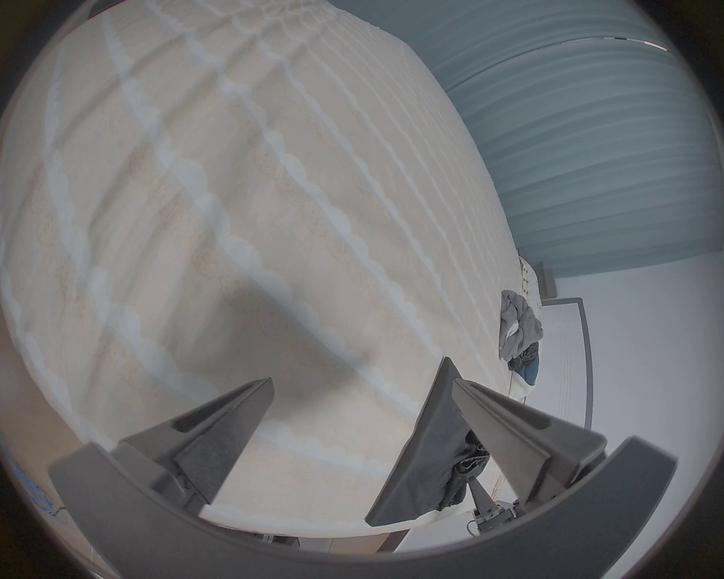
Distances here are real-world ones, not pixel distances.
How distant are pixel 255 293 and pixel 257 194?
0.220 feet

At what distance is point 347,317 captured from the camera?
0.155 meters

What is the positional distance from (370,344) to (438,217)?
0.759 feet

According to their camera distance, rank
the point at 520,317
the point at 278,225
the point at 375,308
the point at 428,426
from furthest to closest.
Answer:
the point at 520,317 > the point at 428,426 > the point at 375,308 > the point at 278,225

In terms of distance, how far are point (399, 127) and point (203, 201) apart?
0.306 meters

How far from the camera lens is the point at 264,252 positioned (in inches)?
4.58

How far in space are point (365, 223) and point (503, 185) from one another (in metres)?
1.510

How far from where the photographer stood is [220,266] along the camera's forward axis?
9.8cm

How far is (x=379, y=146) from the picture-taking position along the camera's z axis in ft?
0.688

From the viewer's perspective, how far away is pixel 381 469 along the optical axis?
6.18 inches

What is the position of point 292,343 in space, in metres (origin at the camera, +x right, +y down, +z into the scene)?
(-0.046, 0.035, 0.122)

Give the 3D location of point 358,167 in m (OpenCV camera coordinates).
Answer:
(-0.004, -0.125, 0.181)

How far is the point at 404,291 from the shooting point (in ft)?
0.670

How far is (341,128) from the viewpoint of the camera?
17.2cm

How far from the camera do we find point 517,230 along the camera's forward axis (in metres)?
1.267

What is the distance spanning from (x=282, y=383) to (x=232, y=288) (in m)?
0.067

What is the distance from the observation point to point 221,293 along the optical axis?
0.097 meters

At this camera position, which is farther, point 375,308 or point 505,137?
point 505,137

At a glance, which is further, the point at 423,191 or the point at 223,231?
the point at 423,191

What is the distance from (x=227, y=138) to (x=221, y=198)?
0.051m

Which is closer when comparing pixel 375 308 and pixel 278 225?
pixel 278 225

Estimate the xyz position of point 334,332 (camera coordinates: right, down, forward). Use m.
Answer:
(-0.020, 0.032, 0.145)

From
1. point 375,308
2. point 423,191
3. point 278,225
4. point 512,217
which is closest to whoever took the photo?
point 278,225
